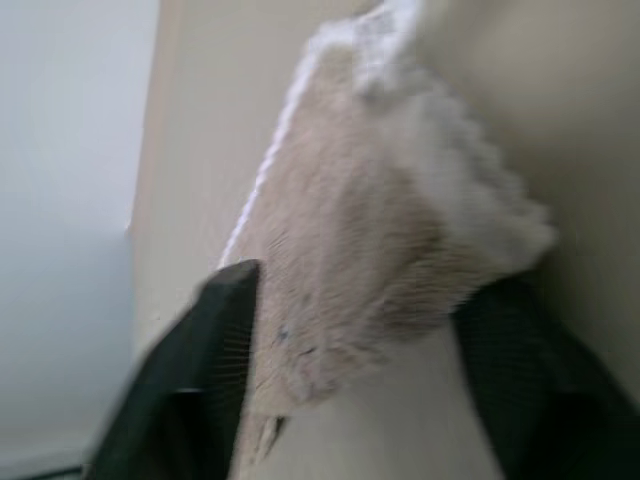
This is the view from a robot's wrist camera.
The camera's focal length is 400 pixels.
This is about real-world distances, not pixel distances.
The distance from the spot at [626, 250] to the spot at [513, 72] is 4 cm.
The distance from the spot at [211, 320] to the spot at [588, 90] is 8 cm.
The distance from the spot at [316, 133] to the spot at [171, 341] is 8 cm.
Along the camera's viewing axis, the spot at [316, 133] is 12 cm out.
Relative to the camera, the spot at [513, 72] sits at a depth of 8 cm.
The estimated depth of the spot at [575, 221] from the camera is 7 cm.
